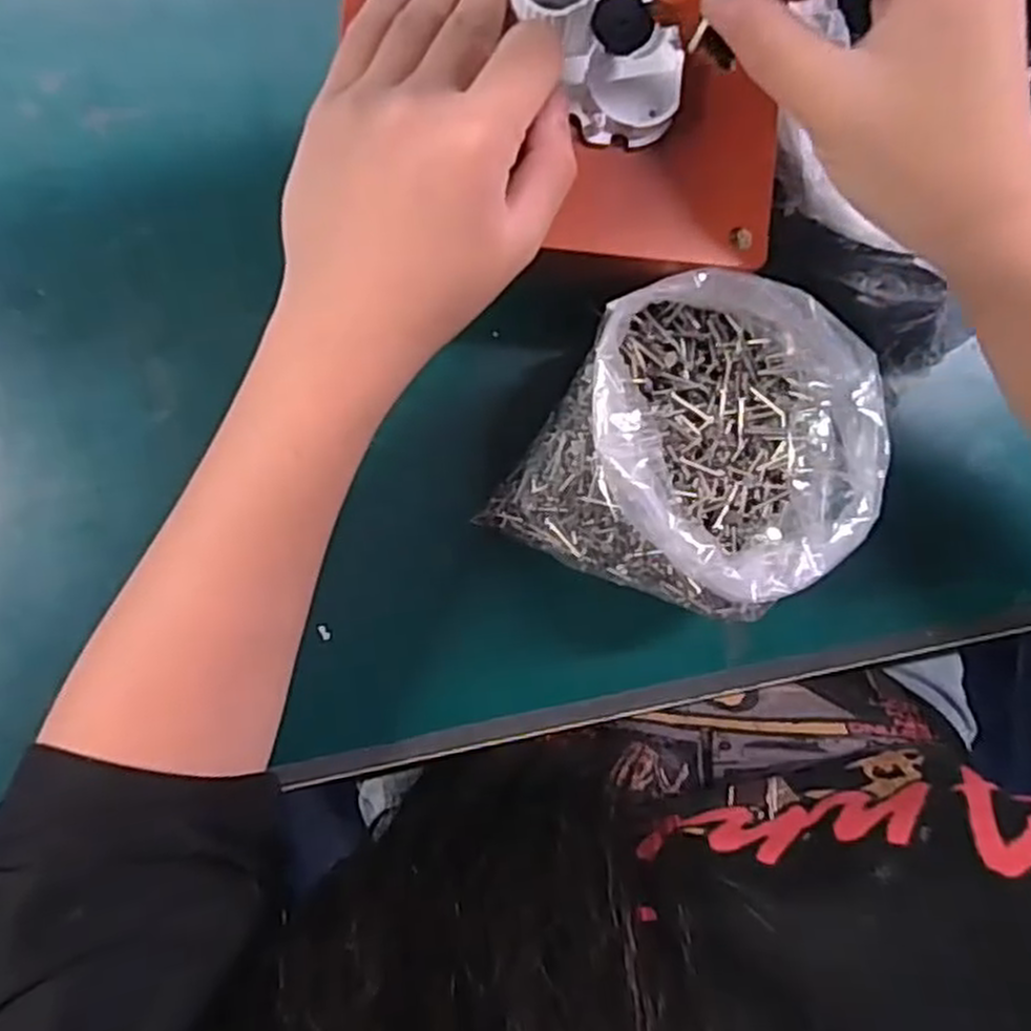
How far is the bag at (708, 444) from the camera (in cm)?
31.6
